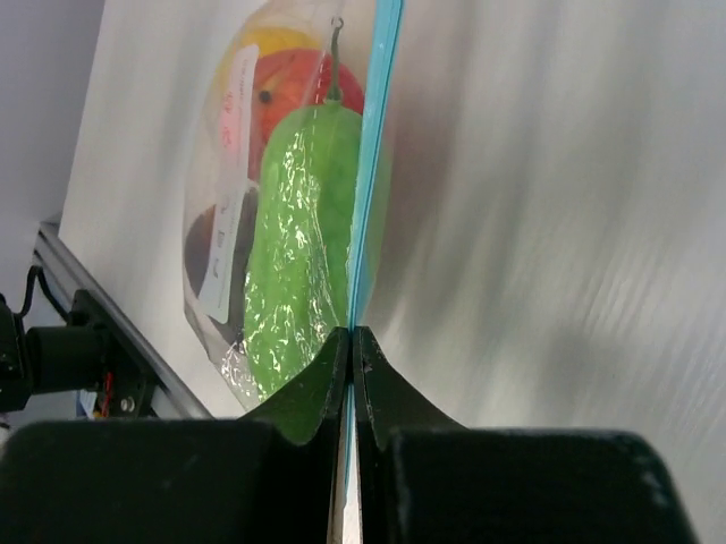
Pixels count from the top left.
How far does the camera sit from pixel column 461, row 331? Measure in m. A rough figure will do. About 0.20m.
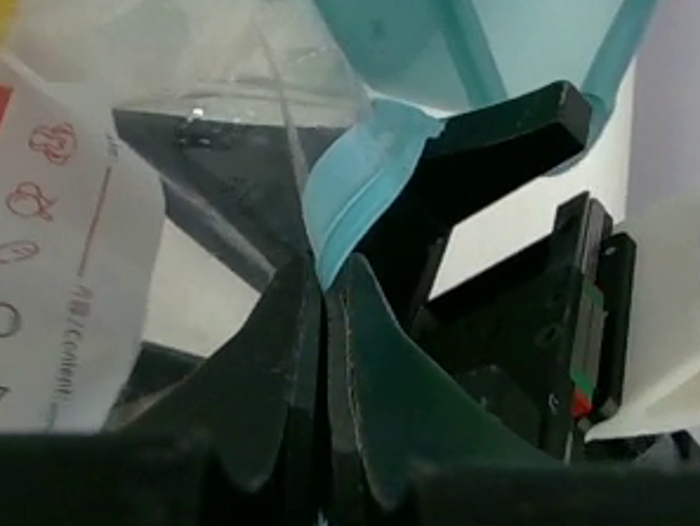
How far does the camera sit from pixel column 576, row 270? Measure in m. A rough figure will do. About 0.18m.
